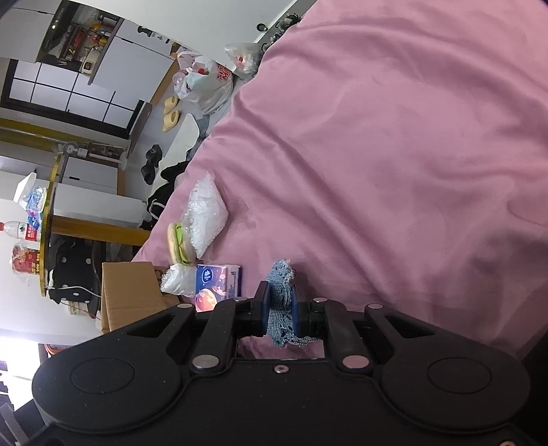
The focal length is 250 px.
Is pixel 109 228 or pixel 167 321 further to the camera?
pixel 109 228

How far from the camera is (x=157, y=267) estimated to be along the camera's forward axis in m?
0.323

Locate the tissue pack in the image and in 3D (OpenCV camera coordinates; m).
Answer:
(217, 282), at (-0.059, 0.051, 0.224)

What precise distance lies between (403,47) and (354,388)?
0.609 feet

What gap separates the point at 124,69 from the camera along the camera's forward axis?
1560 mm

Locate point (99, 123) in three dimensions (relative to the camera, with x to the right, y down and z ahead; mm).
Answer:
(-2092, -1181, 2191)

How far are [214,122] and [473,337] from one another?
130.3cm

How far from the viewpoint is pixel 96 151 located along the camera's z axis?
7.275 ft

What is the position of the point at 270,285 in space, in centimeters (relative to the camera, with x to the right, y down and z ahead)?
(-0.6, 3.2, 13.9)

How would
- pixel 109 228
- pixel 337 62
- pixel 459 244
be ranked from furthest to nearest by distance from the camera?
pixel 109 228, pixel 337 62, pixel 459 244

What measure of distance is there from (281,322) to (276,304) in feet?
0.035

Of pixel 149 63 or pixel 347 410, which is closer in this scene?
pixel 347 410

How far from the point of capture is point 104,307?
299 mm

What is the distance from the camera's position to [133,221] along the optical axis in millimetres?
1494

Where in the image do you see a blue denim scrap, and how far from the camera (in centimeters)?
[281, 298], 13.2 centimeters

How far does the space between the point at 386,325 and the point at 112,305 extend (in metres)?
0.270

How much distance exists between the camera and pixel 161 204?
3.733 feet

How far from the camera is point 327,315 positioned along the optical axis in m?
0.086

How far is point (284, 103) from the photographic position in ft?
0.682

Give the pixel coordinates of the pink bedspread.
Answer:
(393,137)
